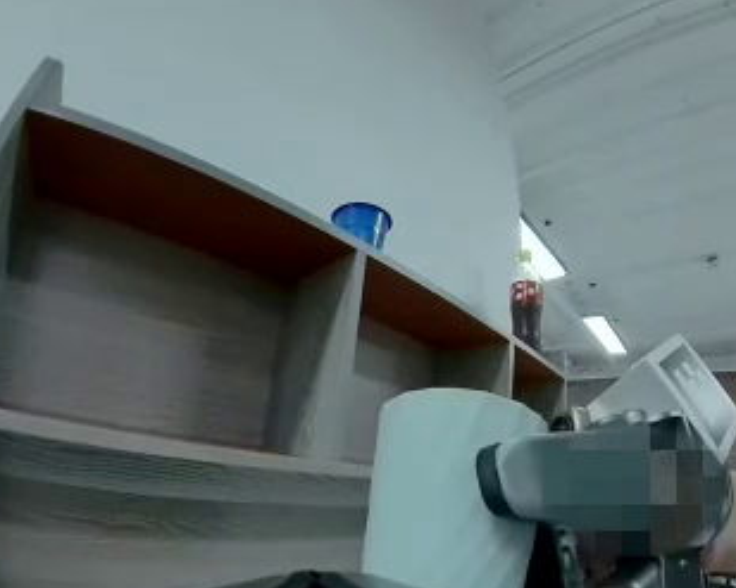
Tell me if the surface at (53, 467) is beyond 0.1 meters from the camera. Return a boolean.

True

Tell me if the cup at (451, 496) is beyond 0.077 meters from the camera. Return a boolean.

True

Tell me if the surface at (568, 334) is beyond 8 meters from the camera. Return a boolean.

False

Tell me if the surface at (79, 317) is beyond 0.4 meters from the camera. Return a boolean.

False

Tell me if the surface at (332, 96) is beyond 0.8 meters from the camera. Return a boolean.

False

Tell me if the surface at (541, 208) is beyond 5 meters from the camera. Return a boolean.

False

